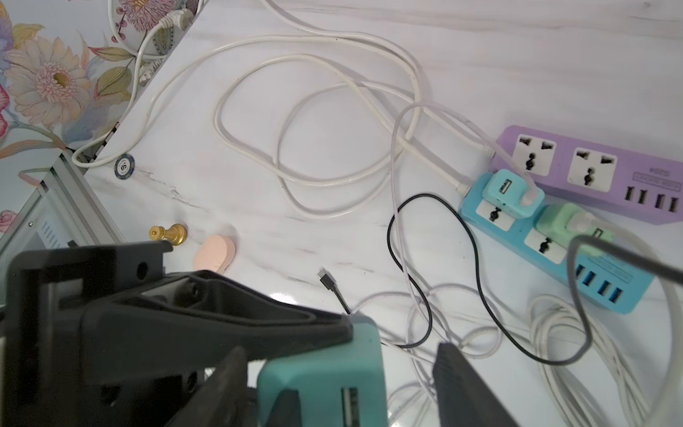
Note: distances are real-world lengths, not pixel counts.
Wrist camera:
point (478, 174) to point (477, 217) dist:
5.7 centimetres
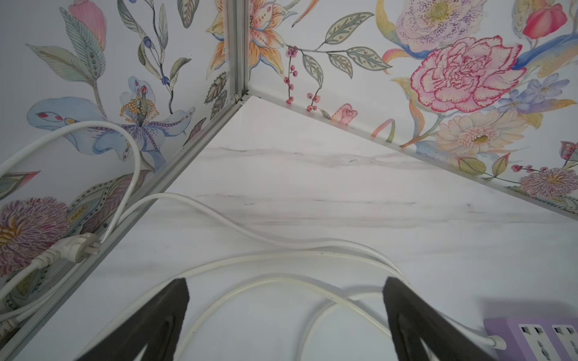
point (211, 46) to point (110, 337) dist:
46.5 centimetres
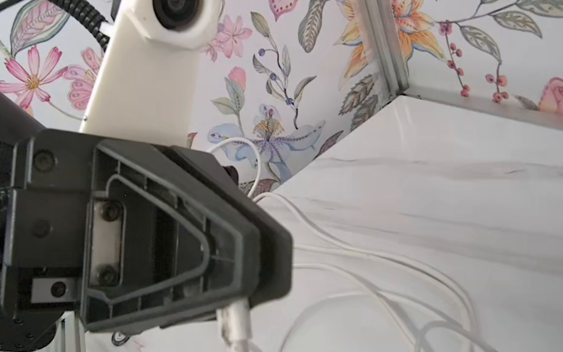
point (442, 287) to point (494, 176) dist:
17.9 centimetres
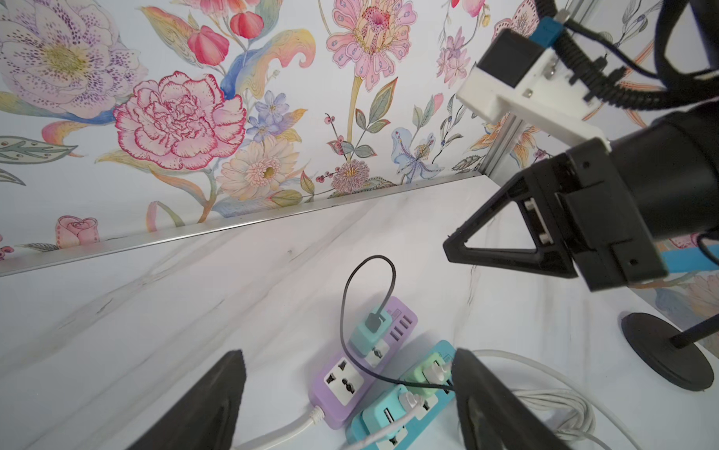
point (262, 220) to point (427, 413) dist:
36.8 centimetres
